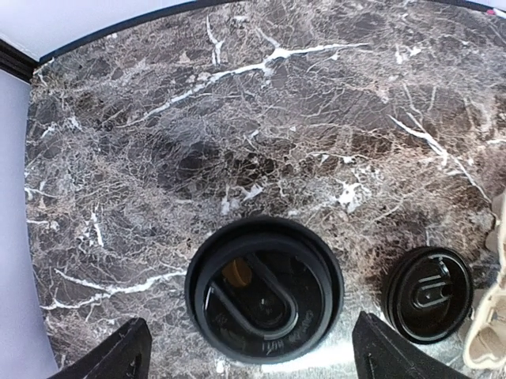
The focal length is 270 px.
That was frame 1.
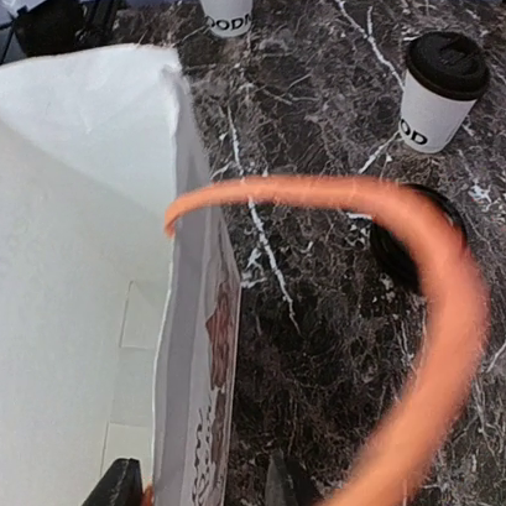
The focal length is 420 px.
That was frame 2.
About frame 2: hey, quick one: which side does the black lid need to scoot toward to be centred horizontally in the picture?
left
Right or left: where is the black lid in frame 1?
right
